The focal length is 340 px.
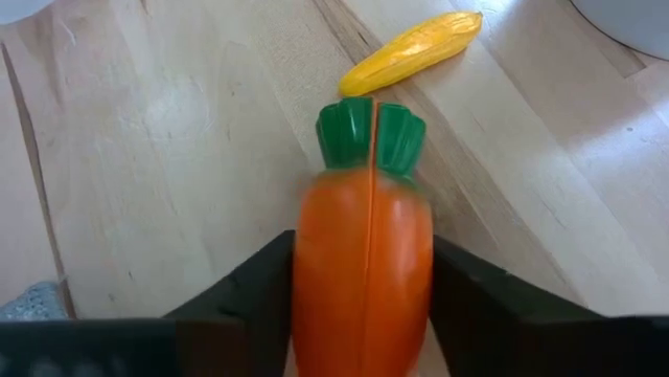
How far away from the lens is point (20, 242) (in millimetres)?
111

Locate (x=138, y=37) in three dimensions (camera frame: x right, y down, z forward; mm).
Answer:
(-80, -61, 138)

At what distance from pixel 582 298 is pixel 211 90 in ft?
0.490

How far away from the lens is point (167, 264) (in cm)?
11.0

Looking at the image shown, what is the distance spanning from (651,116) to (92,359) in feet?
0.609

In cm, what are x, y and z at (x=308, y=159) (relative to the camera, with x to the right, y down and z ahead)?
(-0.9, -1.0, 12.3)

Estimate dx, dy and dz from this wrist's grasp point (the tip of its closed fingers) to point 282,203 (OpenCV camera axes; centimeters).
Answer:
(-2.8, -1.3, 0.8)

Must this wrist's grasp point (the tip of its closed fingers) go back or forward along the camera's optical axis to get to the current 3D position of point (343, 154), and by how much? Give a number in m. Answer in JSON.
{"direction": "back", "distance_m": 0.019}

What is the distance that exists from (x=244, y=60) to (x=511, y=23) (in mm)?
115

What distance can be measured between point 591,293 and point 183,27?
18.0 cm

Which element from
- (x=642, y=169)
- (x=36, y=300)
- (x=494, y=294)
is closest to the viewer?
(x=494, y=294)

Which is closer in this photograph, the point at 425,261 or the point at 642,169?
the point at 425,261

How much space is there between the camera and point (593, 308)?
4.31 inches

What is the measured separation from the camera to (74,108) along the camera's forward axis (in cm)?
12.7

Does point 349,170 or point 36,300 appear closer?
point 349,170

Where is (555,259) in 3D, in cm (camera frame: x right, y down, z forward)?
(7.5, 2.5, 11.4)

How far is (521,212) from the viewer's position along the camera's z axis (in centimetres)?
11.9

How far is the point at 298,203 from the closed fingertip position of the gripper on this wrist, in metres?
0.027

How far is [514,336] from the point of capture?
59 millimetres

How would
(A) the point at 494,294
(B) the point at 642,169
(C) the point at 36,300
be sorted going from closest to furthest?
(A) the point at 494,294 < (C) the point at 36,300 < (B) the point at 642,169

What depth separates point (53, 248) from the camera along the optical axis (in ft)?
0.362

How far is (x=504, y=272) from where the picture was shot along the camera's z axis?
77 mm

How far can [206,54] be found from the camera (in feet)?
0.446

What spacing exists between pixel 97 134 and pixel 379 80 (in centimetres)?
10.6

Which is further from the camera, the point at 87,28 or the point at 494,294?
the point at 87,28

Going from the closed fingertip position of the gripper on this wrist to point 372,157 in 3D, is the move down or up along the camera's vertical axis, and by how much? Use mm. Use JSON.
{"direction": "up", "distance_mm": 26}

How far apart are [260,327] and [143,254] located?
0.065m
